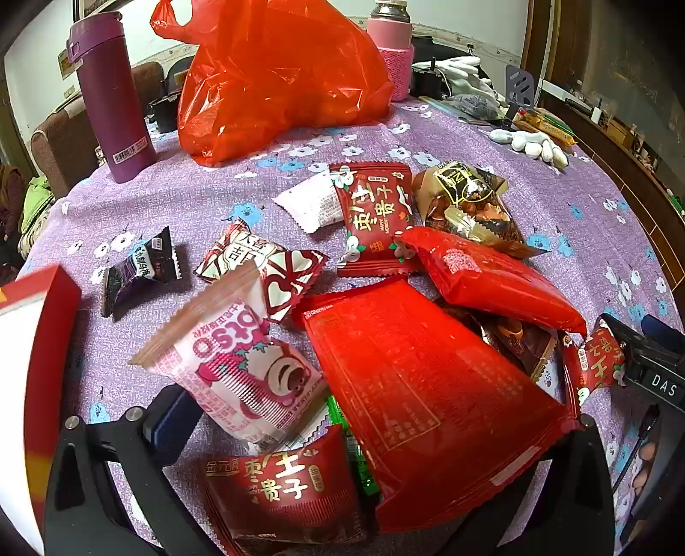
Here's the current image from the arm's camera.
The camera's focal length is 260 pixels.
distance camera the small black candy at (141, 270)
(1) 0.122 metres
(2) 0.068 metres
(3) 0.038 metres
1
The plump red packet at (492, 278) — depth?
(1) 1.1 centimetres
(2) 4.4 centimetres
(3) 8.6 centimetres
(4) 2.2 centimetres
3
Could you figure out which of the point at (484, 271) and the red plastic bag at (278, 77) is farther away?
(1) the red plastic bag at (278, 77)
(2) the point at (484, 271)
1
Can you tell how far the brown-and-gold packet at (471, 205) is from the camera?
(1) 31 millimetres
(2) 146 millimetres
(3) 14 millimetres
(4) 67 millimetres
2
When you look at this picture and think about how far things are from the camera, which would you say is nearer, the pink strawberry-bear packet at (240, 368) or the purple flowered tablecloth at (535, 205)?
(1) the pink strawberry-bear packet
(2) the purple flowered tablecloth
1
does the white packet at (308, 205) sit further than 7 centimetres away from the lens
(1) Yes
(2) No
1
